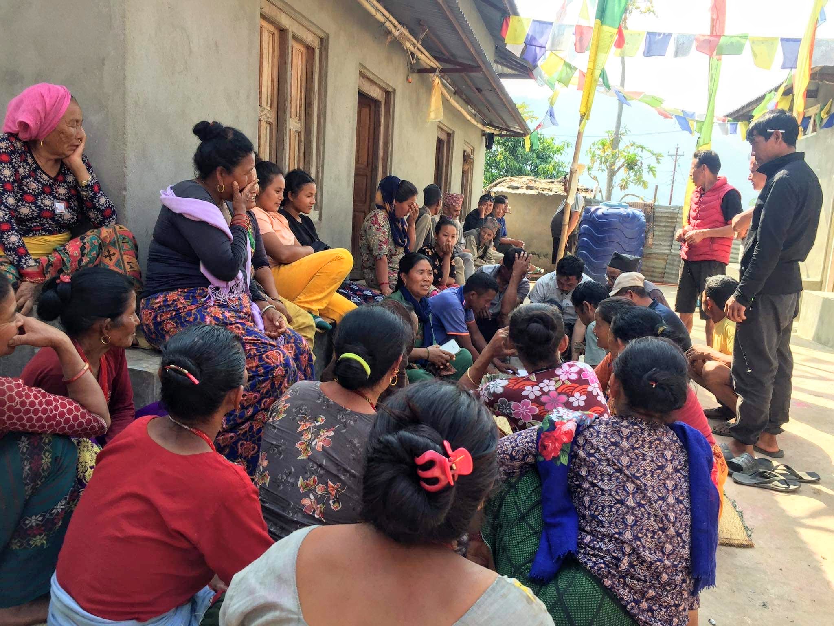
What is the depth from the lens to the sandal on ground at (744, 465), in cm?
378.9
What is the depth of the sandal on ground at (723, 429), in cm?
433.2
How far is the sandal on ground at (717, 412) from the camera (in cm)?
456.2
